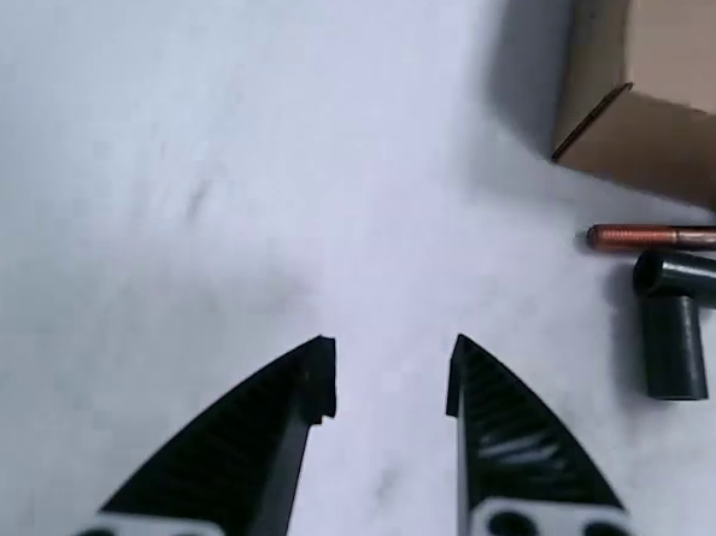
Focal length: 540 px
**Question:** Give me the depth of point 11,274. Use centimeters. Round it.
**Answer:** 18 centimeters.

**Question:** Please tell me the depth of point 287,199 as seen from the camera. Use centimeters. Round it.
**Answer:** 20 centimeters.

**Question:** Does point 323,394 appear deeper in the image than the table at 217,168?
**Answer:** Nope.

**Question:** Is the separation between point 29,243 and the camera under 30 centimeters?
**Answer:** Yep.

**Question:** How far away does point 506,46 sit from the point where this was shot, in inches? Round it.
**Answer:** 10 inches.

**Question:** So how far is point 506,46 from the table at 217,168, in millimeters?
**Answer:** 143 millimeters.

